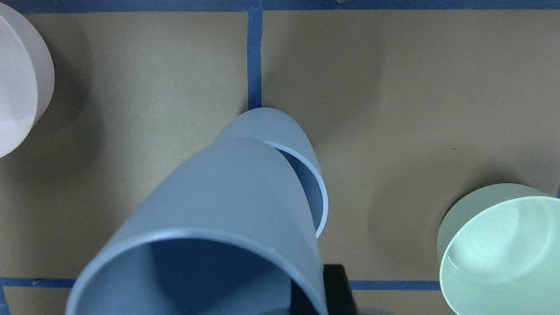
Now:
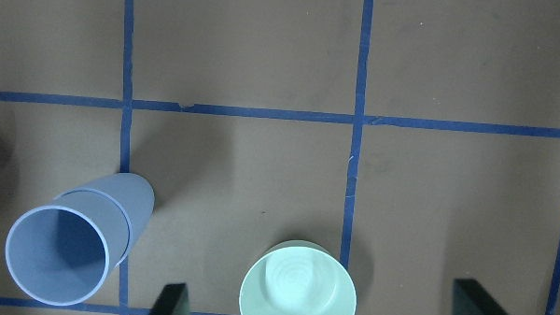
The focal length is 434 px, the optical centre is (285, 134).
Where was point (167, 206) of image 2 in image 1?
[317, 149]
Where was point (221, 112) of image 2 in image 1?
[399, 5]
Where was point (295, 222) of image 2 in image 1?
[498, 159]
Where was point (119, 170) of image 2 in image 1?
[247, 105]
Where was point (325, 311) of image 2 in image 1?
[532, 270]
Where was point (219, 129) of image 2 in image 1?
[395, 32]
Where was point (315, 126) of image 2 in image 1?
[542, 16]
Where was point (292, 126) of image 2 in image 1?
[506, 19]
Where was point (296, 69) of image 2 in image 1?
out of view
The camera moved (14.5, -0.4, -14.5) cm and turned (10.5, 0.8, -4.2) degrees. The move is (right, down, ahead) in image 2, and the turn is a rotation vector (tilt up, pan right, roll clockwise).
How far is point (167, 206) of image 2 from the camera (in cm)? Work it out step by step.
Match in image 1: (317, 149)
Lens distortion: small
Corrected for the turn = (317, 149) rotated by (-10.5, -0.8, 4.2) degrees = (307, 232)
Disparity in x = 307 − 167 = 140 px
Pixels from centre = 307 − 285 = 22 px
Depth = (focal length × move right − pixels from centre × move ahead) ÷ disparity = (434 × 14.5 − 22 × (-14.5)) ÷ 140 = (6293 − (-319)) ÷ 140 = 6612 ÷ 140 = 47.2 cm
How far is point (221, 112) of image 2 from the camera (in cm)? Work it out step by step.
Match in image 1: (399, 5)
Lens distortion: small
Corrected for the turn = (399, 5) rotated by (-10.5, -0.8, 4.2) degrees = (395, 96)
Disparity in x = 395 − 221 = 174 px
Pixels from centre = 395 − 285 = 110 px
Depth = (focal length × move right − pixels from centre × move ahead) ÷ disparity = (434 × 14.5 − 110 × (-14.5)) ÷ 174 = (6293 − (-1595)) ÷ 174 = 7888 ÷ 174 = 45.3 cm
